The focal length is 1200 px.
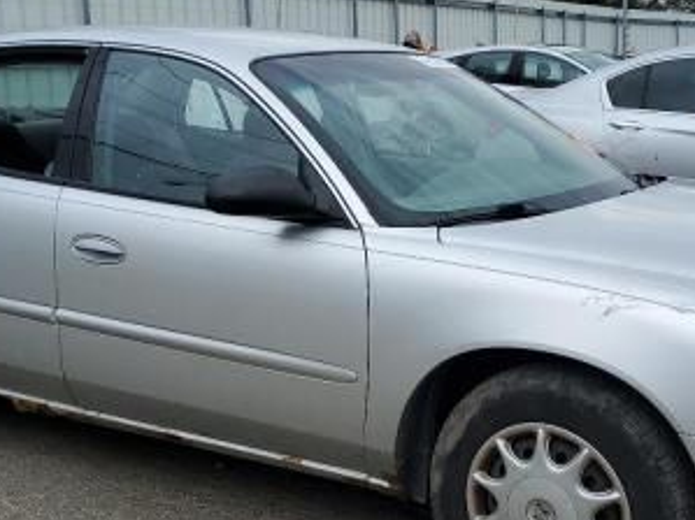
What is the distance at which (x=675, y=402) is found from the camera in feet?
8.95

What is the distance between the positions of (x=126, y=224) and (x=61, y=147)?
0.47 meters

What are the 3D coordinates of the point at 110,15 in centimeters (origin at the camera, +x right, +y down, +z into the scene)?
(-244, -253, 1246)

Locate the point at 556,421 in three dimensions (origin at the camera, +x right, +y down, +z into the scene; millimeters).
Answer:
(506, 391, 2885)

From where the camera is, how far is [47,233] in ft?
12.5

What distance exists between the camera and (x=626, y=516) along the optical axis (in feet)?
9.25

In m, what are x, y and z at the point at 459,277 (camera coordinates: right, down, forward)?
(0.29, 0.04, 3.07)

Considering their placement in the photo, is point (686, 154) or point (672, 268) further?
point (686, 154)

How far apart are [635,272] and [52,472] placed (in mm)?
2259

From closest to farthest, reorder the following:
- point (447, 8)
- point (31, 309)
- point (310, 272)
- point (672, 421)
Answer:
point (672, 421)
point (310, 272)
point (31, 309)
point (447, 8)

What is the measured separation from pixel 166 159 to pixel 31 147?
59cm

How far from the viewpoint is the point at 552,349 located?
2.87 m

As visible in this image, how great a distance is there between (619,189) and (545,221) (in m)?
0.65

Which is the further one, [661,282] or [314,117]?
[314,117]

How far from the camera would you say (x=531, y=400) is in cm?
292

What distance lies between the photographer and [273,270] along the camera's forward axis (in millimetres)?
3344

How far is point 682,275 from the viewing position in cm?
294

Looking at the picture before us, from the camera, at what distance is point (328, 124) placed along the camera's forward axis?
11.7 ft

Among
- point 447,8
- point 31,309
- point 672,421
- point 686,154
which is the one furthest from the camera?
point 447,8

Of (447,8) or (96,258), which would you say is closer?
(96,258)

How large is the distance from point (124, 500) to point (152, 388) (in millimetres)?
496

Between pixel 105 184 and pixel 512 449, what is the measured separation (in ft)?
5.23

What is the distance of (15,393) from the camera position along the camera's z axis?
4.13 meters
